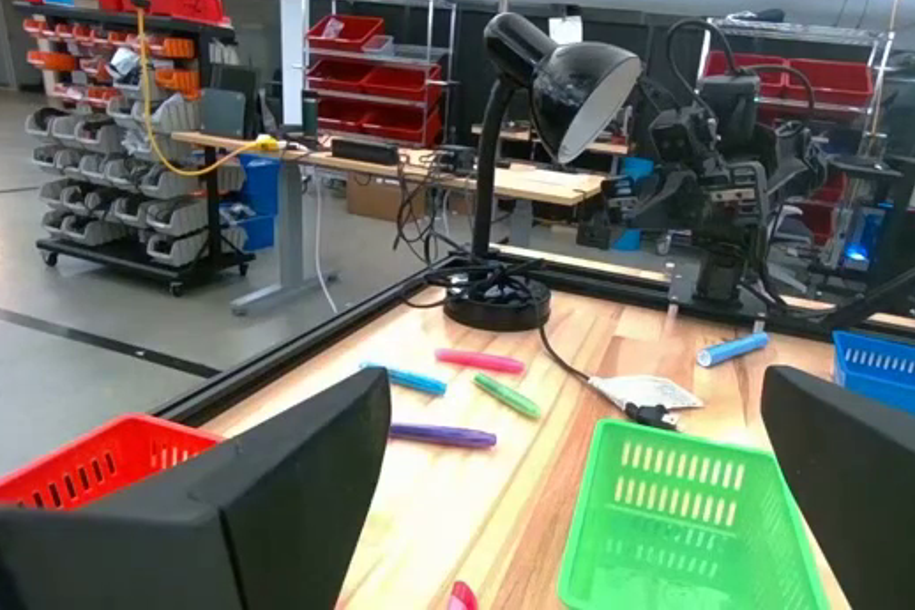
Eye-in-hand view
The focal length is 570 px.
Q1. Looking through the wrist camera, do I go up or down to face the green tray located at column 686, row 540 head-on?
A1. Down

Q2. How far laterally do the gripper fingers have to travel to be aligned with the pink marker located at column 497, row 363, in centimetres? Roughly is fine.
A2. 4 cm to the left

Q3. How much further along its pointing direction must the tool tip go to reach the level of the pink marker located at column 497, row 363, in centimetres? Roughly is fine.
A3. 39 cm

Q4. What is the lateral distance, with direction, from the gripper tips to the green tray located at column 686, row 540, in centimetres? Roughly is fine.
A4. 9 cm to the right

